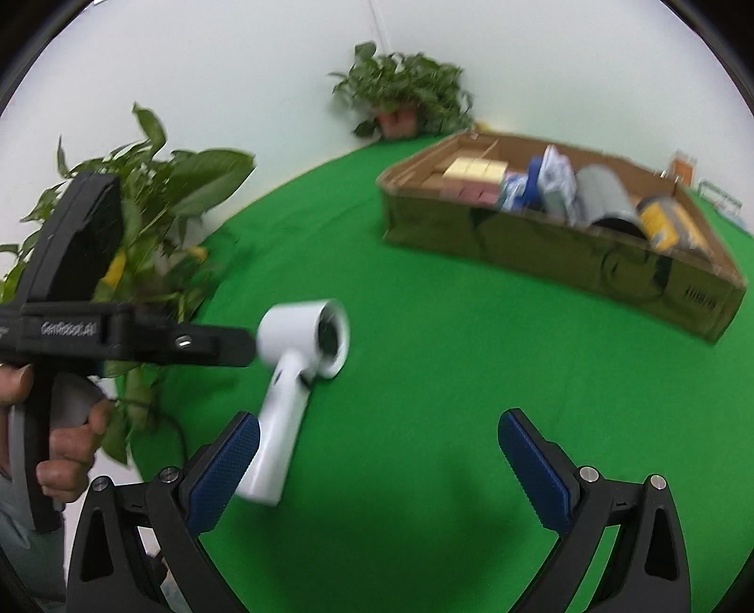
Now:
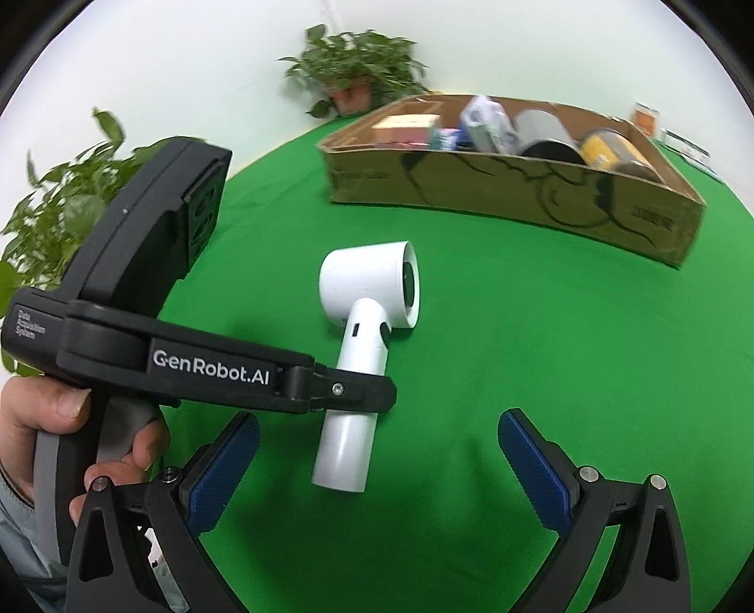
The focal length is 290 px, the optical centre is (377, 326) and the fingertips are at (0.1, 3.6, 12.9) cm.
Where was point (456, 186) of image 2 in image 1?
[521, 249]
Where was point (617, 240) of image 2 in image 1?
[662, 316]
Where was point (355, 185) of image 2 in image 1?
[413, 228]
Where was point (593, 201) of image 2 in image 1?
[650, 279]
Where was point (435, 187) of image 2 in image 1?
[500, 246]
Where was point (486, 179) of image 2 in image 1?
[552, 246]
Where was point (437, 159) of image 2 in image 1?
[507, 220]
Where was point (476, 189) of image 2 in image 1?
[541, 253]
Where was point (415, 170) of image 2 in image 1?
[482, 227]
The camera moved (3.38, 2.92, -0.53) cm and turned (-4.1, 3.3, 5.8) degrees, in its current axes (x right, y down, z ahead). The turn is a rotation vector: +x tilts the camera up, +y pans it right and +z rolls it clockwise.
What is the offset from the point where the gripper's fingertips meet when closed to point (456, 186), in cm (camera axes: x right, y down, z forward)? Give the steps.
In image 1: (521, 249)
Lens distortion: too large to triangulate
Depth by eye ≈ 22.9 cm
Right of the camera ≈ 7.1 cm
Down from the camera ≈ -12.5 cm
From the fingertips = (right, down, depth) - fingertips = (7.1, -12.5, 22.9) - (0.1, 3.6, 12.9) = (7.0, -16.1, 10.0) cm
Would the fingertips close on that exact spot? no
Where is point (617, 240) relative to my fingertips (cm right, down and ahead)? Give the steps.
In image 1: (662, 316)
Lens distortion: too large to triangulate
Depth by eye ≈ 17.8 cm
Right of the camera ≈ 20.9 cm
Down from the camera ≈ -7.5 cm
From the fingertips = (right, down, depth) - fingertips = (20.9, -7.5, 17.8) - (0.1, 3.6, 12.9) = (20.8, -11.1, 4.9) cm
Would the fingertips close on that exact spot? no
